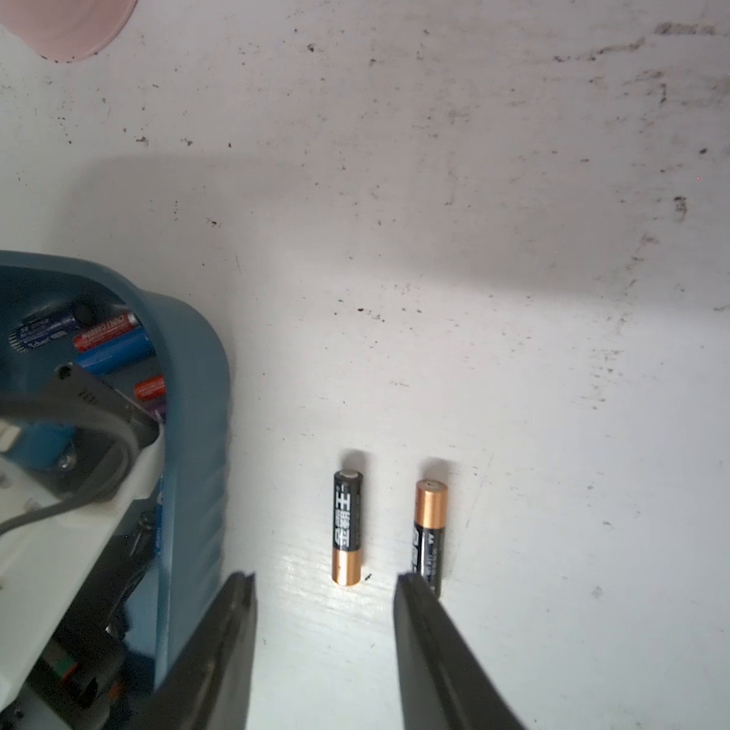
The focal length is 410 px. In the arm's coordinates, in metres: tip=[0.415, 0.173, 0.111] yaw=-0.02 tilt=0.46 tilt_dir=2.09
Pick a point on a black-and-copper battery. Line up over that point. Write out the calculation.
Black-and-copper battery: at (348, 480)
Spot straight below the gripper: (371, 462)
Offset right in the image ≈ -0.009 m
Offset up in the image ≈ -0.005 m
Image right, in the arm's axes = (cos(yaw), sin(yaw)) = (cos(-0.02), sin(-0.02)) = (1.000, -0.020)
Image up, in the arm's axes = (-sin(yaw), cos(yaw)) = (0.020, 1.000)
Move = offset right × image right + offset up × image up = -0.009 × (1.000, -0.020) + (-0.005) × (0.020, 1.000) = (-0.009, -0.005) m
New position = tip + move = (0.415, 0.173) + (-0.009, -0.005) = (0.406, 0.168) m
Length of the move = √((-0.009)² + (-0.005)²) = 0.010 m
Lined up before moving (within 0.02 m)? 0.010 < 0.02, so yes
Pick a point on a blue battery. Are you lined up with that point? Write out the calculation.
Blue battery: at (129, 348)
Spot straight below the gripper: (371, 462)
Offset right in the image ≈ -0.122 m
Offset up in the image ≈ 0.049 m
Image right, in the arm's axes = (cos(yaw), sin(yaw)) = (cos(-0.02), sin(-0.02)) = (1.000, -0.020)
Image up, in the arm's axes = (-sin(yaw), cos(yaw)) = (0.020, 1.000)
Move = offset right × image right + offset up × image up = -0.122 × (1.000, -0.020) + 0.049 × (0.020, 1.000) = (-0.121, 0.051) m
New position = tip + move = (0.415, 0.173) + (-0.121, 0.051) = (0.294, 0.224) m
Length of the move = √((-0.121)² + 0.051²) = 0.131 m
Lined up (within 0.02 m)? 0.131 ≥ 0.02, so no
